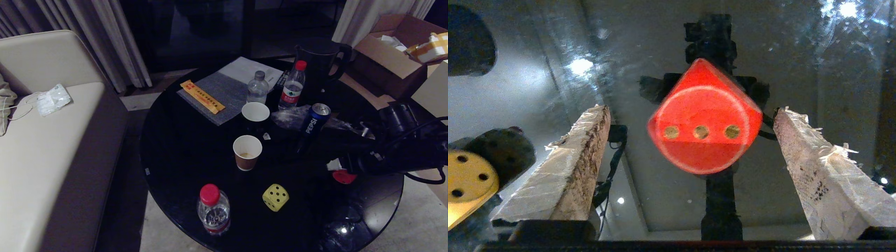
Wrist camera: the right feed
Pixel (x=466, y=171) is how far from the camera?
18.5cm or so.
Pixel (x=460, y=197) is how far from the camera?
18.7cm or so.
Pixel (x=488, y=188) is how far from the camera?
18.8cm or so.
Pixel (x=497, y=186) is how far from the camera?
19.7cm or so.
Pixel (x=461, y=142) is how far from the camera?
19.0cm or so.
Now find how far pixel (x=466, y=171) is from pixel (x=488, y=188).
2.3cm or so.
